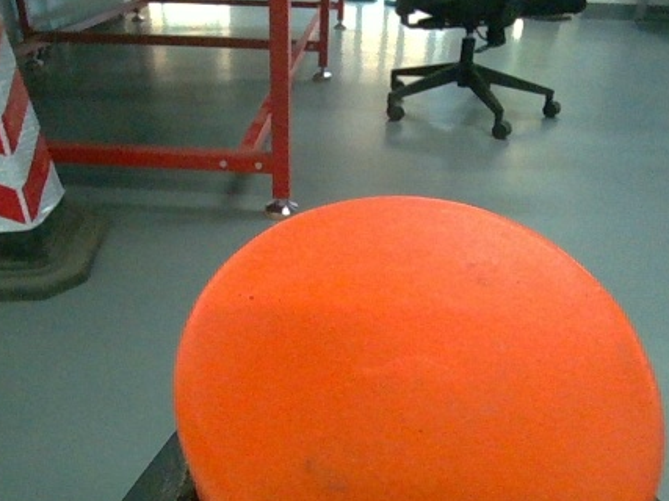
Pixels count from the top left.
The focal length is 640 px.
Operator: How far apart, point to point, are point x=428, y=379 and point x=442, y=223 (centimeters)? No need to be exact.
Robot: 2 cm
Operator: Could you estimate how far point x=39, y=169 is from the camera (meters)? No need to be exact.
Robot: 1.24 m
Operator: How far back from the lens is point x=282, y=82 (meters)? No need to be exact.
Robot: 1.35 m
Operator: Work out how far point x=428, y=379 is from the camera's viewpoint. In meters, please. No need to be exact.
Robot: 0.06 m
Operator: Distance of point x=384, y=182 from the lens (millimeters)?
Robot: 1722 mm
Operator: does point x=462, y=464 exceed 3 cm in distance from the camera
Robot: yes
